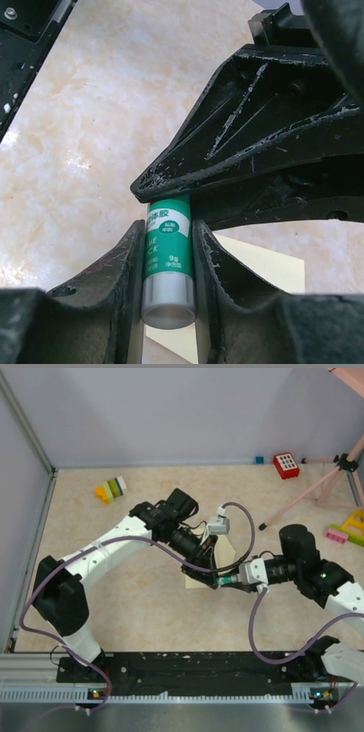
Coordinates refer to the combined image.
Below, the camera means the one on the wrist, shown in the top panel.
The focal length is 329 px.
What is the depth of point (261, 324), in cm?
4.4
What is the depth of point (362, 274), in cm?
51.0
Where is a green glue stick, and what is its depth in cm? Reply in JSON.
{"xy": [168, 243], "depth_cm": 12.3}
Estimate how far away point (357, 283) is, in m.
0.499
